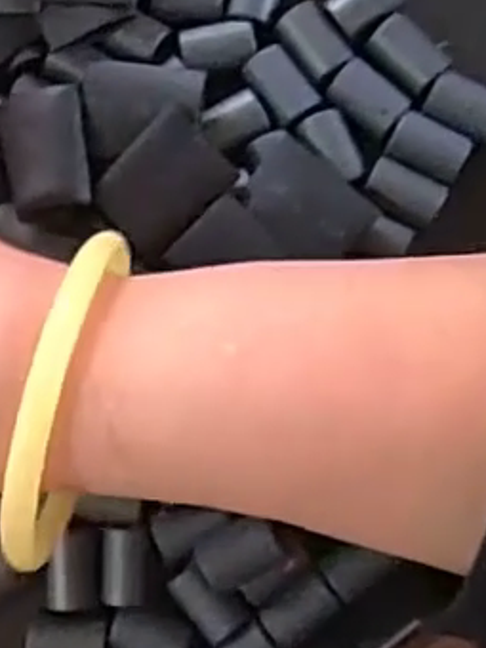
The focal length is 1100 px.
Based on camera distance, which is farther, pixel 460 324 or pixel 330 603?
pixel 330 603

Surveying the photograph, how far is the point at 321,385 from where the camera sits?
20.6cm

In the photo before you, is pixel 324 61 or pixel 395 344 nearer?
pixel 395 344

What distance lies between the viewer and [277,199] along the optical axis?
0.279 metres

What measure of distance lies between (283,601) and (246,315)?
10.3 centimetres

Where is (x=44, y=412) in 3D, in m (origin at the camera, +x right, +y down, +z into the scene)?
(-0.036, 0.016, 0.201)

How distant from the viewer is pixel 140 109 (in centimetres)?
27.8

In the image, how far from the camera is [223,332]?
0.207 meters

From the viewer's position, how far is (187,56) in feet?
0.941

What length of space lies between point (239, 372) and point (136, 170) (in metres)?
0.091

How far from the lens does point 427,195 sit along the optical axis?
0.929 feet

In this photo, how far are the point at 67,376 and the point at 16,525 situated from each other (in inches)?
1.21

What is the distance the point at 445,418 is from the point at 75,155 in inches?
4.91

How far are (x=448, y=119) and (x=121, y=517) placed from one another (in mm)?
133

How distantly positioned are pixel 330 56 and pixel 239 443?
0.409 feet

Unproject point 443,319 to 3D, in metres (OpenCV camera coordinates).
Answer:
(0.038, -0.001, 0.211)

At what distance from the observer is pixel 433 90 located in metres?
0.285

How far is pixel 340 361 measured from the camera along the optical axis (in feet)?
0.677

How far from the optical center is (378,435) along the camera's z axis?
20.7 cm

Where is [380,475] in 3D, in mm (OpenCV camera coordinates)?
(26, 28, 209)

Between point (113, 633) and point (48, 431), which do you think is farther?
point (113, 633)
